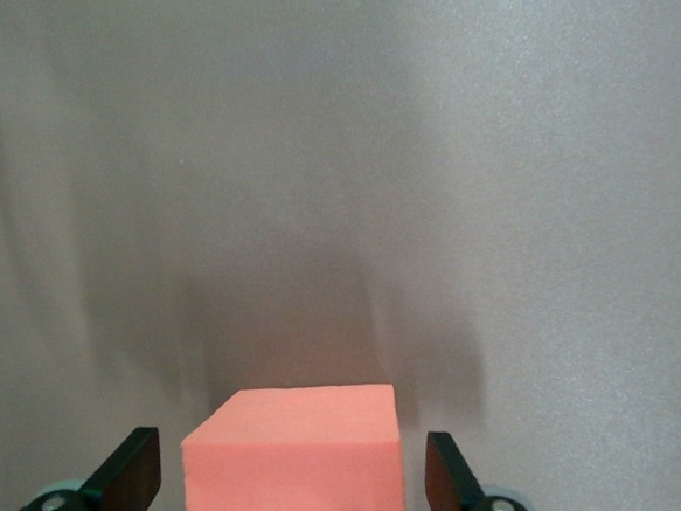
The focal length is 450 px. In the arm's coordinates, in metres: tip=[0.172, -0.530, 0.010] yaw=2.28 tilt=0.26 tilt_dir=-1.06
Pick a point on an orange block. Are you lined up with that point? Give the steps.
Orange block: pixel (296, 489)
Spot straight below the gripper: (294, 454)
Gap right in the picture: about 0.016 m
Gap up in the picture: about 0.010 m (measured in the arm's xy plane; from this camera angle, the point appears below the landing spot)
Picture right, in the arm's axes = (cos(yaw), sin(yaw)) = (cos(2.28), sin(2.28)) = (-0.651, 0.759)
Picture up, in the arm's axes = (-sin(yaw), cos(yaw)) = (-0.759, -0.651)
Move = gap right * picture right + gap up * picture up = 0.016 * (-0.651, 0.759) + 0.010 * (-0.759, -0.651) = (-0.018, 0.006) m
New position = tip + move = (0.172, -0.530) + (-0.018, 0.006) = (0.154, -0.524) m
Length of the move = sqrt((-0.018)^2 + 0.006^2) = 0.019 m
Lined up (within 0.02 m)? 0.019 < 0.02, so yes
